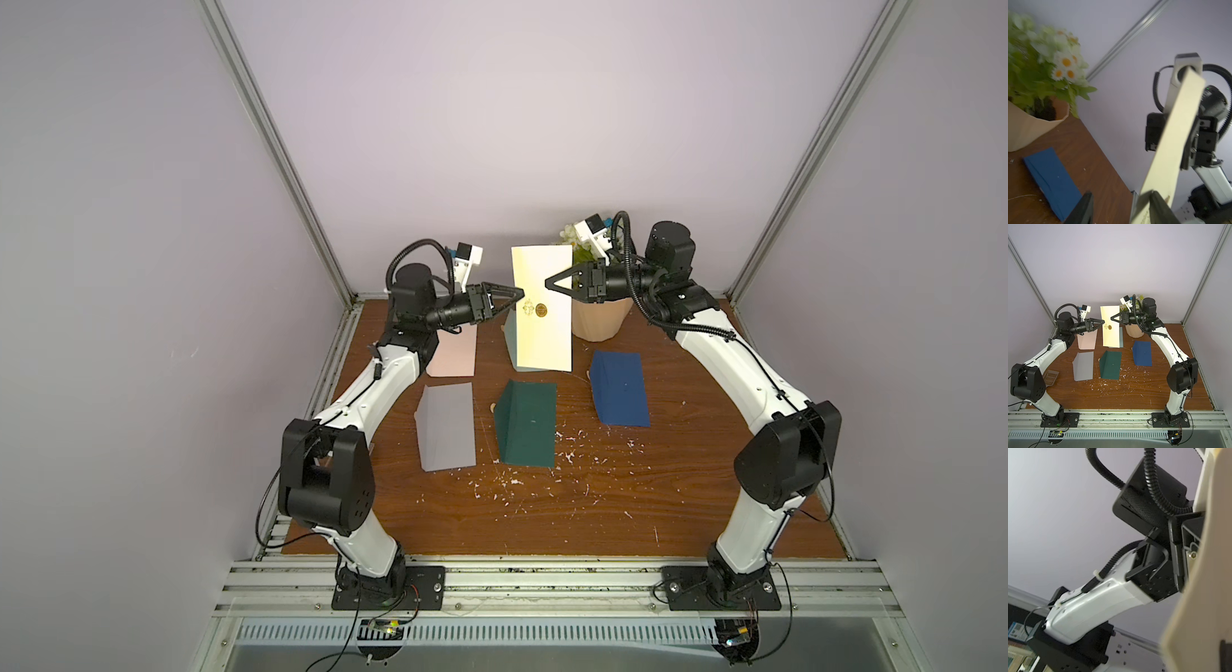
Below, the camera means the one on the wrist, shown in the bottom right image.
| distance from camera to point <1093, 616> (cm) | 41.6 |
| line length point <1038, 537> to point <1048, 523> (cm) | 5.4 |
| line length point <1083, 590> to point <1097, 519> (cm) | 34.0 |
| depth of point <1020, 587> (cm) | 87.0 |
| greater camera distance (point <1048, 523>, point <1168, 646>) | point <1048, 523> |
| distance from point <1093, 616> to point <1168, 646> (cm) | 35.9 |
